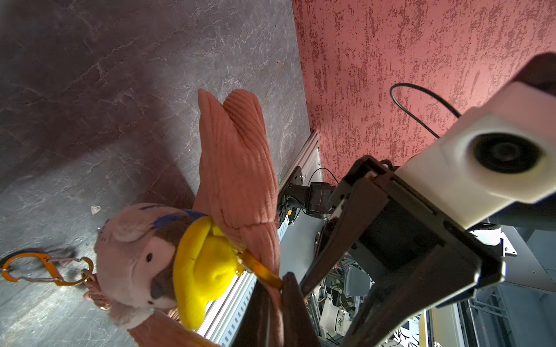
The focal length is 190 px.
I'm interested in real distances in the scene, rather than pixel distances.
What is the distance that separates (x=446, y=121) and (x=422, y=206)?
62.5cm

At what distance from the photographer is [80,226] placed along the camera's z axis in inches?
7.56

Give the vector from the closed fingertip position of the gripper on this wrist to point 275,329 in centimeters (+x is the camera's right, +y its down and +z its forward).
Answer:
(0.0, 0.8, -1.8)

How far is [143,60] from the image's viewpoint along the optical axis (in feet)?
0.75

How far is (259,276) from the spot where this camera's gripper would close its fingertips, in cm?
1.4

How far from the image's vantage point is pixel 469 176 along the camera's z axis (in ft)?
0.29

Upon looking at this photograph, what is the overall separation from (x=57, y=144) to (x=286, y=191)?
17.79 inches

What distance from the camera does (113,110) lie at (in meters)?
0.21

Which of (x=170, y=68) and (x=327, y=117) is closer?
(x=170, y=68)

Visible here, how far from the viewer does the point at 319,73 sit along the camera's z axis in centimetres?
65.7

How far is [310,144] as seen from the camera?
0.73 m

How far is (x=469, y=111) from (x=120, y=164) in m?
0.29

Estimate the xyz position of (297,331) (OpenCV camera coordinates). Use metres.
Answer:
(0.007, 0.047, 0.062)

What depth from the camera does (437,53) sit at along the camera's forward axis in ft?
1.65

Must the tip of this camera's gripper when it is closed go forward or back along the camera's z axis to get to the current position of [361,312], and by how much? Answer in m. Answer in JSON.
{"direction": "forward", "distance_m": 0.030}

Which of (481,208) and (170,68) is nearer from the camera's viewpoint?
(481,208)

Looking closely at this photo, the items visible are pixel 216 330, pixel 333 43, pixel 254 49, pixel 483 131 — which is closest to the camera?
pixel 483 131

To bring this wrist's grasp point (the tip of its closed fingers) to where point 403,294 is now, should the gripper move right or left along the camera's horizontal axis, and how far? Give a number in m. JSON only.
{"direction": "right", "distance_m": 0.067}

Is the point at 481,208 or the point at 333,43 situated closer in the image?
the point at 481,208

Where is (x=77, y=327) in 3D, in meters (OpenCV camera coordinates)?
(-0.199, 0.147, 0.196)

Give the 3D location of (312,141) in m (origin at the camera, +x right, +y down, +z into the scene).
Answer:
(0.140, -0.108, 0.744)

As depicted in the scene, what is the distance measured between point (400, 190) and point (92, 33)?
0.30 metres

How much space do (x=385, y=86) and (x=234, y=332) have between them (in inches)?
28.56

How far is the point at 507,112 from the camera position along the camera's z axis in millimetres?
70

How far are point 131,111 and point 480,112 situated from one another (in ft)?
0.95

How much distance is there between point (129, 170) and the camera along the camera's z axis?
226mm

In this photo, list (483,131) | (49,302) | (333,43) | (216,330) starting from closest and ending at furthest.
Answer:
(483,131) → (49,302) → (216,330) → (333,43)
